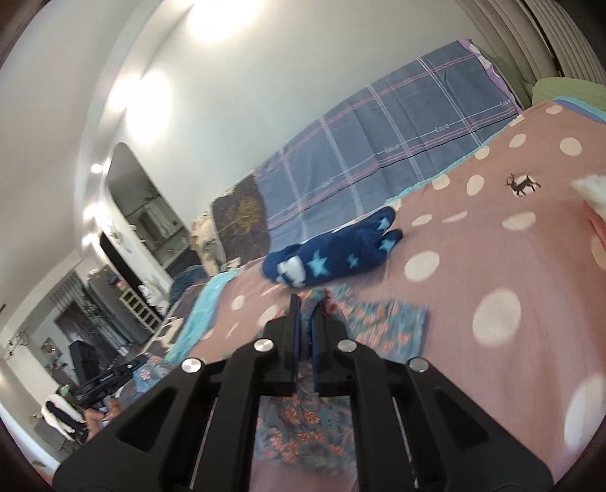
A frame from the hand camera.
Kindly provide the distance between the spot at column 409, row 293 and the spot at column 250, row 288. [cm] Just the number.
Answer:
70.0
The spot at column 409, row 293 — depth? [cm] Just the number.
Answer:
33.9
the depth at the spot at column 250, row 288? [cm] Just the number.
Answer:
91.2
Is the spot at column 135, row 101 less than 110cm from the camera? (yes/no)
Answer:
no
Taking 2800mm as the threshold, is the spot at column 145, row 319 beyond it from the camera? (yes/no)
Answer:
yes
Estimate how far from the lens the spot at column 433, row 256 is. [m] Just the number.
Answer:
0.365
